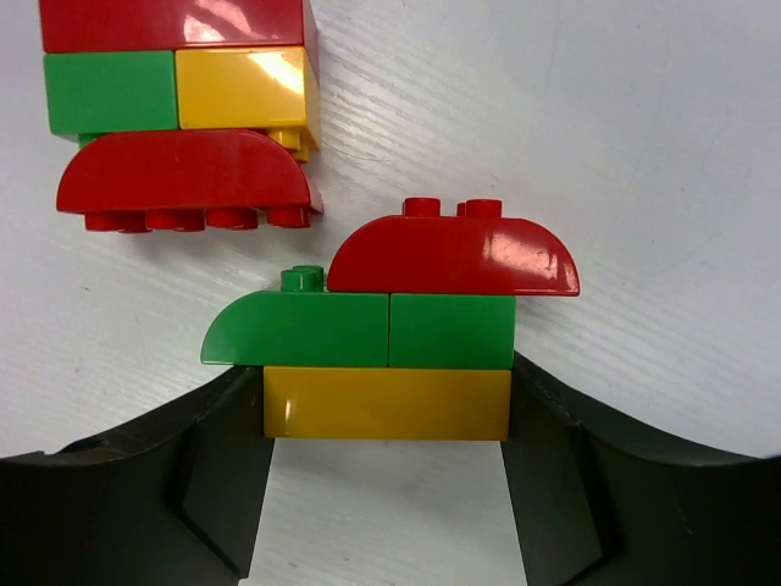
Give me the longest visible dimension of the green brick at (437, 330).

3.0 centimetres.

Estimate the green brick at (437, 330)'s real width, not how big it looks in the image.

1.8 centimetres.

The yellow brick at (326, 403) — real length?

6.2 centimetres.

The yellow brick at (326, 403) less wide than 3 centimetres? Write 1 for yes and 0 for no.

1

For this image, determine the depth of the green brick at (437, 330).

11.9 centimetres.

